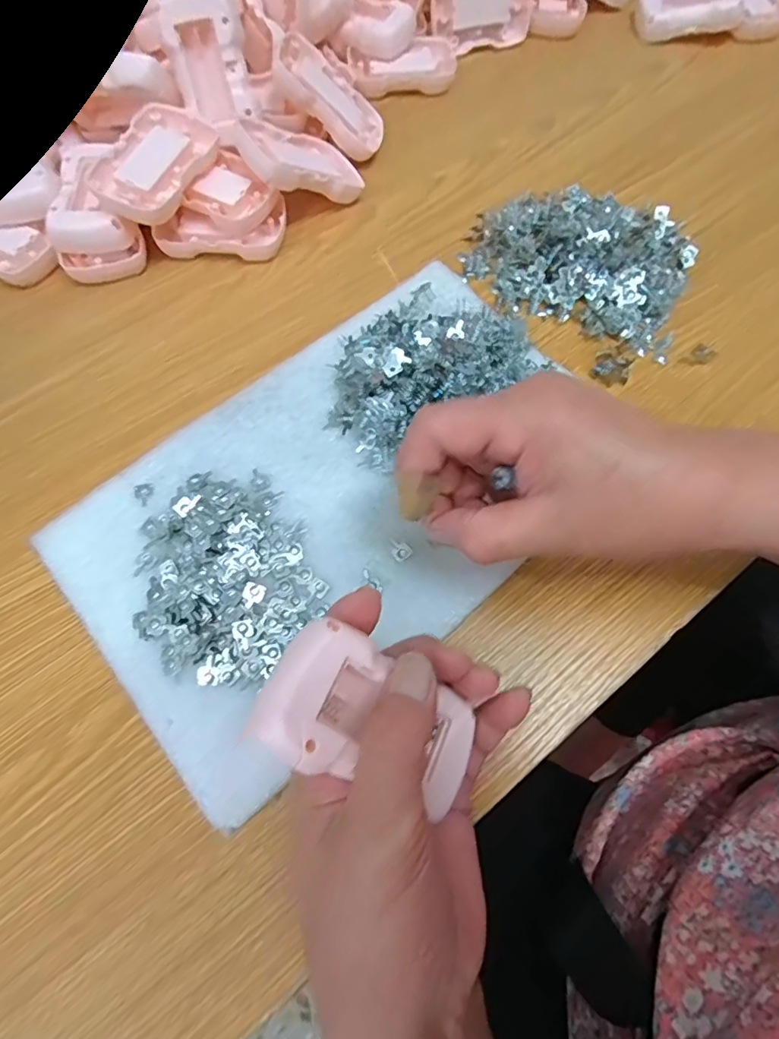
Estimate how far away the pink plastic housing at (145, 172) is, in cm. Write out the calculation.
Endpoints: (187, 111), (110, 213)
True size ≈ 8.3 cm
Size in the image = √((187 − 110)² + (213 − 111)²) = 128 px
Focal length ≈ 540 px
Distance = focal length × true size ÷ size in the image = 540 × 8.3 ÷ 128 = 35.0 cm
